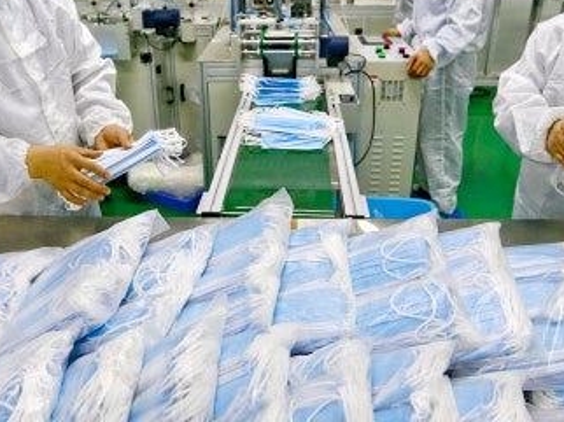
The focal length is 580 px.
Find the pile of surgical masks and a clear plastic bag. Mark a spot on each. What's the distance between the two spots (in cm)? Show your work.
Pile of surgical masks: pixel (288, 128), depth ≈ 148.9 cm
Clear plastic bag: pixel (84, 281), depth ≈ 79.4 cm
Gap across the image ≈ 35.8 cm
Depth gap = 148.9 − 79.4 = 69.5 cm
Straight-line distance = √(gap across the image² + depth gap²) = √(35.8² + 69.5²) = 78.2 cm
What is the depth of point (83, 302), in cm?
76.1
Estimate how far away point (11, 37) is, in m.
1.15
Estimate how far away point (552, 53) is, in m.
1.31
